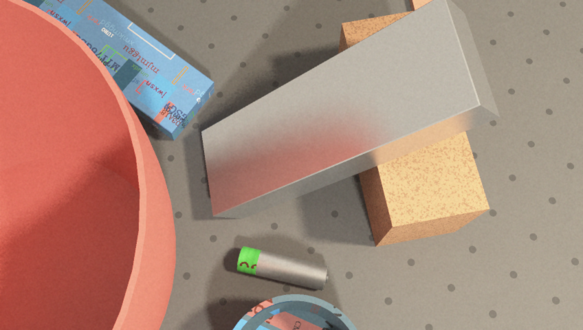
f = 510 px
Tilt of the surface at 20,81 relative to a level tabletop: 79°
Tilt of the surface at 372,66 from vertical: 51°
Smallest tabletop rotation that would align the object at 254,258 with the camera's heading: 73°
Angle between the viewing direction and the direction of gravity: 18°
